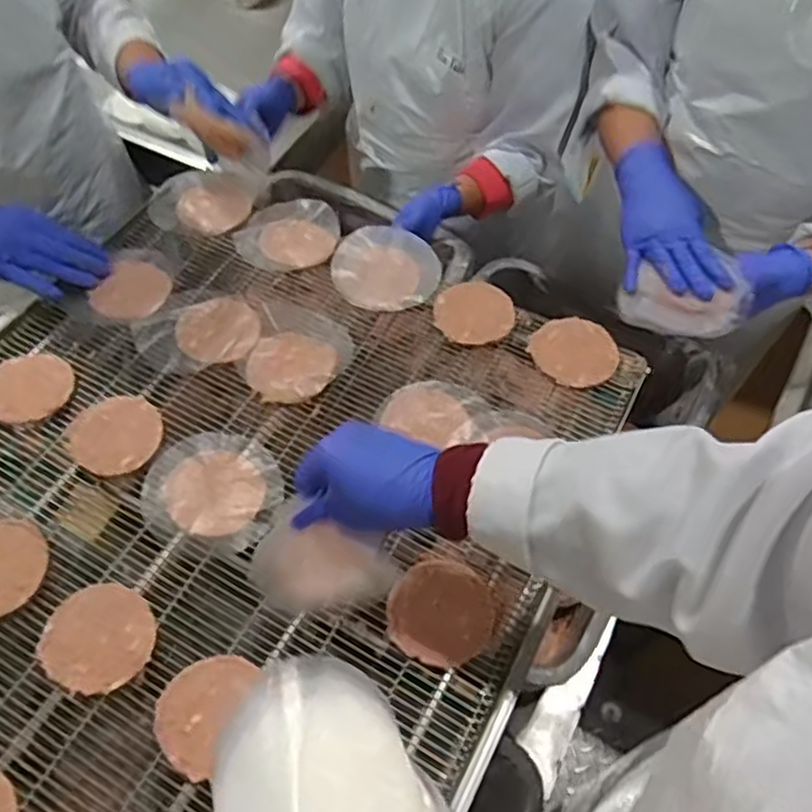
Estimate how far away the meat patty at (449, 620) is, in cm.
58.1
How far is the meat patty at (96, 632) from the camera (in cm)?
57.1
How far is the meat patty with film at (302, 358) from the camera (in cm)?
72.7
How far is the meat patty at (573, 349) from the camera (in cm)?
73.0
